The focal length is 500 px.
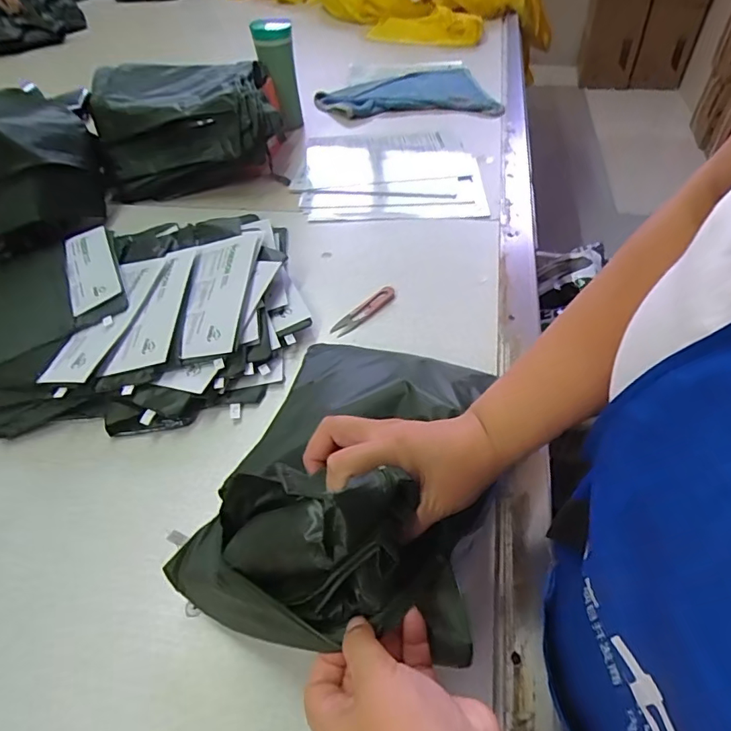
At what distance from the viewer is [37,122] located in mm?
703

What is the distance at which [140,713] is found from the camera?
0.364 metres

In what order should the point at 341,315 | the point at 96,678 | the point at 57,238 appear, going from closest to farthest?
the point at 96,678
the point at 341,315
the point at 57,238

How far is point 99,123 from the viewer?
0.863m

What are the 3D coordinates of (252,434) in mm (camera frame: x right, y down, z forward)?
(-118, 72, 521)

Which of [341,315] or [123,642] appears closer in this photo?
[123,642]

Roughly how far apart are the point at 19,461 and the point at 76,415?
0.222 feet

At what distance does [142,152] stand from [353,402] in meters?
0.650

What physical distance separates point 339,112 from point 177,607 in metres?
1.011

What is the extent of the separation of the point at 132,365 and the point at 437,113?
0.901m

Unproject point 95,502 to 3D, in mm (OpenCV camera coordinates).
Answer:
(-258, 131, 479)

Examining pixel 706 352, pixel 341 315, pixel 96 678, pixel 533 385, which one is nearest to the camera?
pixel 706 352

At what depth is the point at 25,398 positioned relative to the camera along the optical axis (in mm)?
538

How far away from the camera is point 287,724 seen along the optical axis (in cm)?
35.3

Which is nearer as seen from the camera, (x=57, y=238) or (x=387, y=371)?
(x=387, y=371)

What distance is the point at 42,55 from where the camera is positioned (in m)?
1.515

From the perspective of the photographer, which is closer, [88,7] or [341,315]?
[341,315]

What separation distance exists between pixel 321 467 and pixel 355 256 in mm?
453

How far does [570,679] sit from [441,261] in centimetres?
52.9

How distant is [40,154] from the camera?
0.689 m

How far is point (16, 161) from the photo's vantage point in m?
0.675

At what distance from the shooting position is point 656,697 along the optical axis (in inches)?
7.42

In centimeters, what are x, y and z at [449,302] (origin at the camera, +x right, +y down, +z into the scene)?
(11.0, -8.2, 65.2)
